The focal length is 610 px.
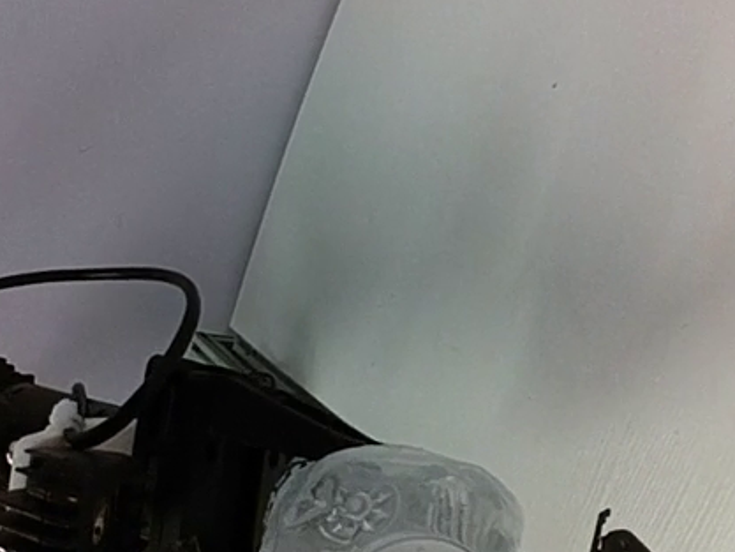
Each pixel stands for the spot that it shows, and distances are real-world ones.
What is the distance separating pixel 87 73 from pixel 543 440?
54.0 centimetres

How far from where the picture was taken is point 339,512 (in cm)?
13.2

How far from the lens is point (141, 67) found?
585mm

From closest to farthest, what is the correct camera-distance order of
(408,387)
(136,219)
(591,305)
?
(591,305) → (408,387) → (136,219)

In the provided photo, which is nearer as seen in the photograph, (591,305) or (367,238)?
(591,305)

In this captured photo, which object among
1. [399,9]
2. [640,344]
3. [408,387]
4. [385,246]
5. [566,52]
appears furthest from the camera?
[399,9]

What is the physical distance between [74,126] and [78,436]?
50.2 cm

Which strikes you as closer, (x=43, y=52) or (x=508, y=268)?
(x=508, y=268)

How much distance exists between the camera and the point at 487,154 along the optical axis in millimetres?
476

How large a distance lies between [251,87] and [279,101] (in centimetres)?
4.2

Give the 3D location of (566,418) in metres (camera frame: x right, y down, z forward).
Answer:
(0.134, 0.097, 0.388)

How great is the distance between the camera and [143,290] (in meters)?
0.66

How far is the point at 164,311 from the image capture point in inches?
26.95

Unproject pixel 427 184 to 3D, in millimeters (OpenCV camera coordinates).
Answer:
(52, -80, 521)

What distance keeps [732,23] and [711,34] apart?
1.7cm

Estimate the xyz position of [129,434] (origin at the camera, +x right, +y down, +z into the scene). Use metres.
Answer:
(-0.077, 0.051, 0.181)

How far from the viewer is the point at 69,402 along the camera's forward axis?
16.2 cm

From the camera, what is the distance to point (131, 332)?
0.66m

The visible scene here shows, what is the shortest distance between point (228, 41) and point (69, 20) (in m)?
0.18

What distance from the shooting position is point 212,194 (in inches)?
26.82

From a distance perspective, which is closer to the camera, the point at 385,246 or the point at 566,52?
the point at 566,52

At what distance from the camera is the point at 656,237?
36.0 centimetres

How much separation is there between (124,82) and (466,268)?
0.40m
